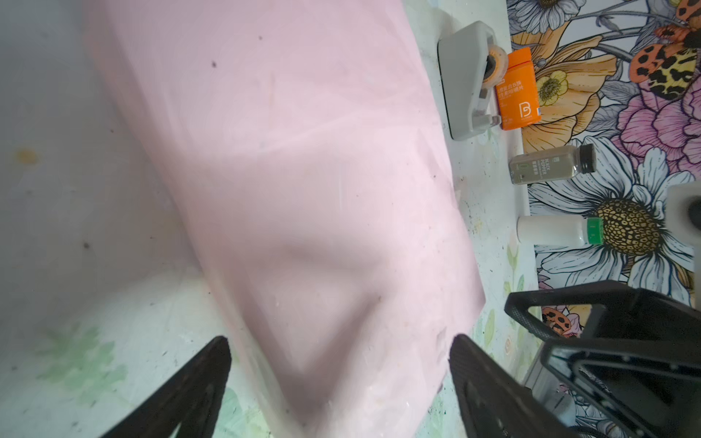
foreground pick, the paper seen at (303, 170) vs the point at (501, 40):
the paper seen at (303, 170)
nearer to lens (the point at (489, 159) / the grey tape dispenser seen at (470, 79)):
the grey tape dispenser seen at (470, 79)
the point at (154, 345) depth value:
12 cm
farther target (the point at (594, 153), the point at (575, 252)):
the point at (575, 252)
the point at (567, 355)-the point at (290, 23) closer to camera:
the point at (290, 23)
